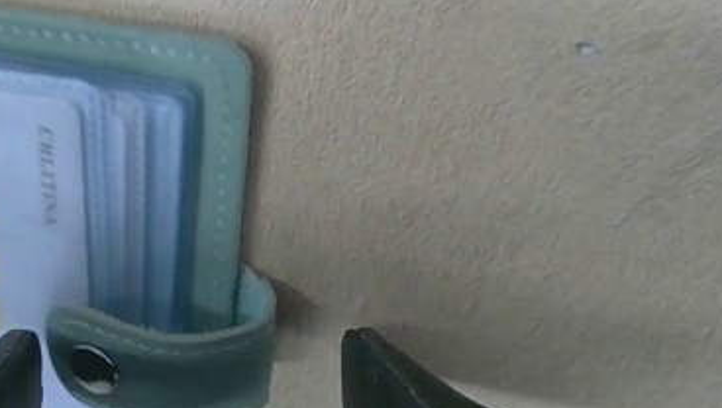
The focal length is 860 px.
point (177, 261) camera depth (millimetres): 145
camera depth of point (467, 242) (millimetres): 142
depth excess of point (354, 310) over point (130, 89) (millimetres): 20
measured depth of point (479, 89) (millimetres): 131
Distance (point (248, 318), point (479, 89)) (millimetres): 55
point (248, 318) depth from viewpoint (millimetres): 149
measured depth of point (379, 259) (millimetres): 146
